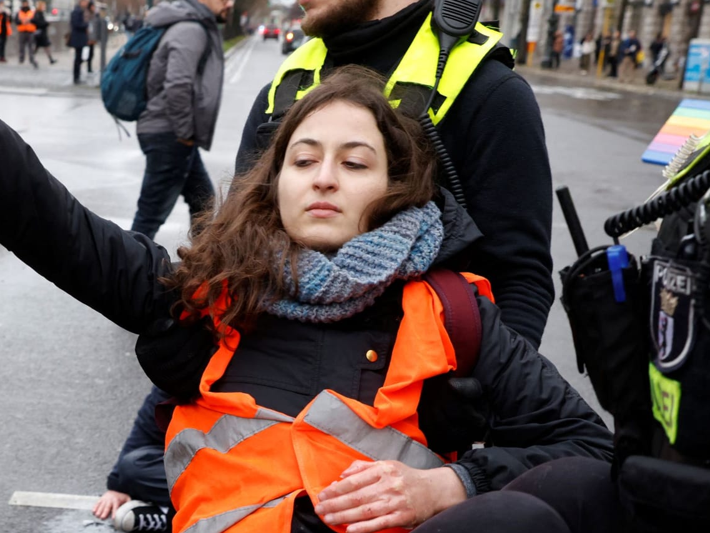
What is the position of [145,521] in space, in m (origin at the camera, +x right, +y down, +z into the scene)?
(-0.73, 0.89, 3.40)

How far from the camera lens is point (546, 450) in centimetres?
190

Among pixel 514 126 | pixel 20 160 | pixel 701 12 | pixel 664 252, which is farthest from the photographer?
pixel 701 12

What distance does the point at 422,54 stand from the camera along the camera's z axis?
228 cm

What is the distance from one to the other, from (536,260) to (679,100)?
28085 millimetres

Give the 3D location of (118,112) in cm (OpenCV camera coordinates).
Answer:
(-159, -103, 653)

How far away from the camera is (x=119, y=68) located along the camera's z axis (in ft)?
21.3

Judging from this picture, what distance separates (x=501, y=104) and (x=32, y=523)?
2333mm

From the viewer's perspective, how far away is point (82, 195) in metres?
9.17

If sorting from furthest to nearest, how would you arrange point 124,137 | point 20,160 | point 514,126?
point 124,137, point 514,126, point 20,160

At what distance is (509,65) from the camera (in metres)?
2.35

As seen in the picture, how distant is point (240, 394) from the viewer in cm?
185

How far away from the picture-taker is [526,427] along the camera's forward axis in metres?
1.94

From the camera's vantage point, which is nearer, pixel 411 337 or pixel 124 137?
pixel 411 337

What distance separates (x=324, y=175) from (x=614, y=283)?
2.76 feet

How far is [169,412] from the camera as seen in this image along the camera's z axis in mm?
2131

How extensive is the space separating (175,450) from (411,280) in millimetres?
579

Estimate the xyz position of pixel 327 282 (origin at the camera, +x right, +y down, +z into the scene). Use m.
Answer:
(-0.05, 0.03, 1.90)

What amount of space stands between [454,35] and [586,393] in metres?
3.31

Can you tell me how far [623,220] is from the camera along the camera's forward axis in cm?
144

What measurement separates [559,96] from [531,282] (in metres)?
26.5

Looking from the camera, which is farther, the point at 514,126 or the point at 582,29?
the point at 582,29
